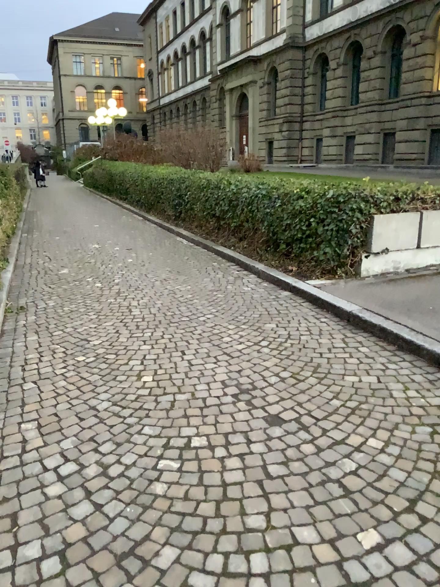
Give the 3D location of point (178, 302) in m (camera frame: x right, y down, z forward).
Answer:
(-0.42, 0.16, 4.99)

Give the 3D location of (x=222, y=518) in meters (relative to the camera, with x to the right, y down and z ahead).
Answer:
(0.01, 0.97, 2.03)

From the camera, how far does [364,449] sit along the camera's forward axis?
8.15 ft

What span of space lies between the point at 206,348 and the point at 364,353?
1.22 m

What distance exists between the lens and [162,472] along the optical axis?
7.68 feet

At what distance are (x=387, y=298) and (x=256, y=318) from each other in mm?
1271

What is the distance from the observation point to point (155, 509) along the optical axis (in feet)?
6.88

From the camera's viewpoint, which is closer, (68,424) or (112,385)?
(68,424)

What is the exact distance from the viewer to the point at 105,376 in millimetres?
3393

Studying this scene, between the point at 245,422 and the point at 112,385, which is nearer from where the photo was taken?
the point at 245,422

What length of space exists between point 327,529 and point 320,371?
5.03 ft

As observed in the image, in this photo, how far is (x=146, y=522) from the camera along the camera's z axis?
2.02 meters

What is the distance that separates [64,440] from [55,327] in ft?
6.34

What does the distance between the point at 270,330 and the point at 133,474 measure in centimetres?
216

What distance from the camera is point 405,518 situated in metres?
2.01

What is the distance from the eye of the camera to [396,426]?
105 inches

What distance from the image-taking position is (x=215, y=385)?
10.6ft

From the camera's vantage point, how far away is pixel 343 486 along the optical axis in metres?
2.21

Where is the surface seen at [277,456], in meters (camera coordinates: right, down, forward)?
(0.29, 0.85, 2.45)

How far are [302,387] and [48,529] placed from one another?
1754 millimetres
